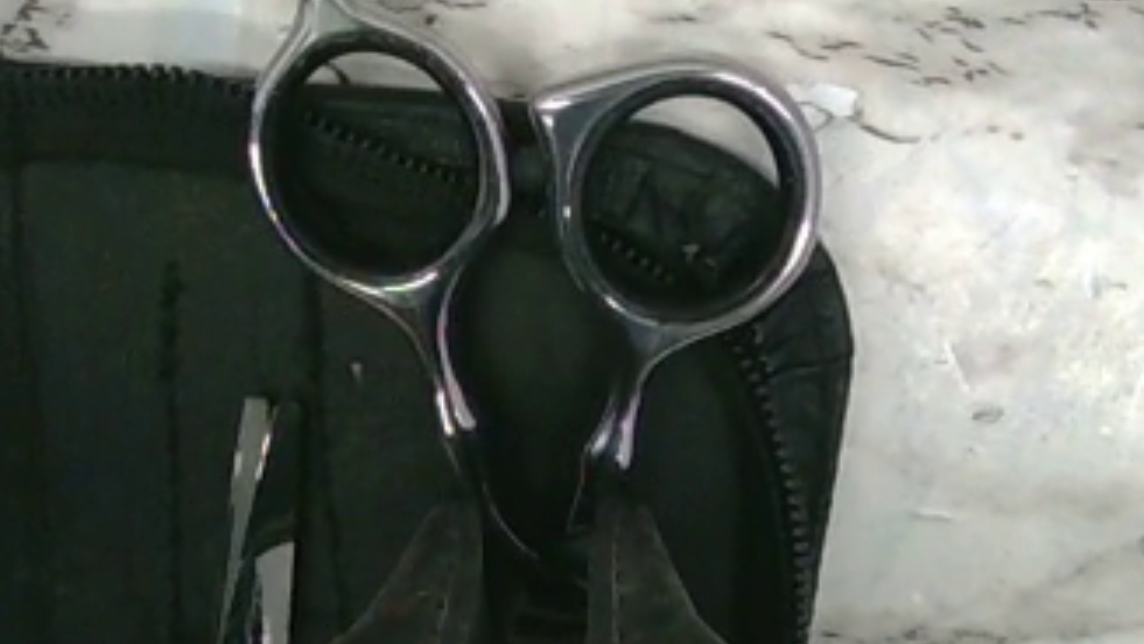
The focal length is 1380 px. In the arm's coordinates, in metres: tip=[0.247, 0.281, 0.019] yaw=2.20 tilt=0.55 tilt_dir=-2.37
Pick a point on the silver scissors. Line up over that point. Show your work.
Silver scissors: pixel (572, 222)
Spot straight below the gripper: (559, 511)
Error right in the image ~ 0.003 m
Error up in the image ~ 0.034 m
Image right, in the arm's axes = (cos(yaw), sin(yaw)) = (cos(2.20), sin(2.20)) = (-0.589, 0.808)
Image up, in the arm's axes = (-sin(yaw), cos(yaw)) = (-0.808, -0.589)
Move = error right * image right + error up * image up = 0.003 * (-0.589, 0.808) + 0.034 * (-0.808, -0.589) = (-0.029, -0.018) m
Goal = tip + move = (0.247, 0.281) + (-0.029, -0.018) = (0.218, 0.263) m
Distance to move = sqrt((-0.029)**2 + (-0.018)**2) = 0.034 m
Already lined up (within 0.02 m)? 0.034 >= 0.02, so no
